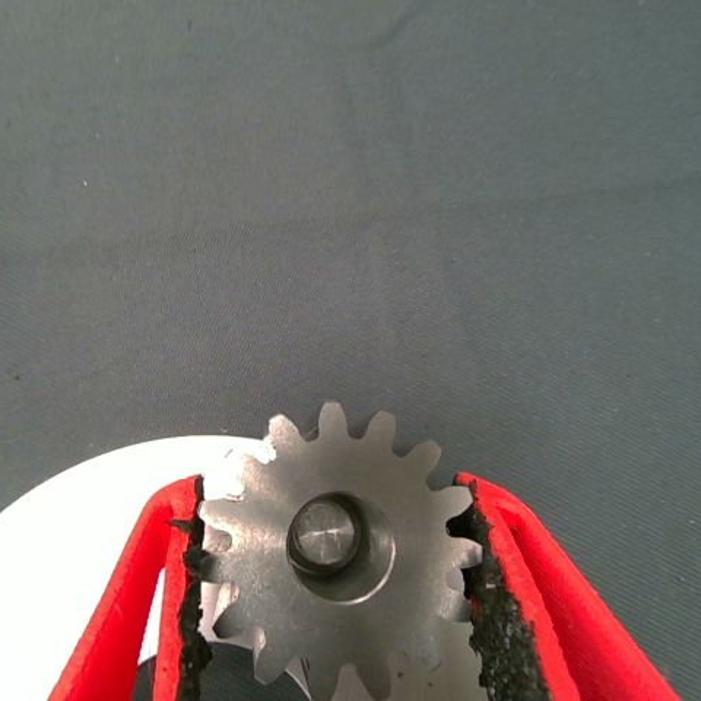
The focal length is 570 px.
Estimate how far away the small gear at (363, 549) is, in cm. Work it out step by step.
Physical size ≈ 3.7 cm
Opposite edges: (208, 564), (471, 540)
Size in the image = √((471 - 208)² + (564 - 540)²) = 264 px
Distance = focal length · physical size / size in the image = 570 · 3.7 / 264 = 8.0 cm
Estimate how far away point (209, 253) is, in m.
0.148
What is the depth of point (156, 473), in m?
0.127
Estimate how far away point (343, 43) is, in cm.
16.7
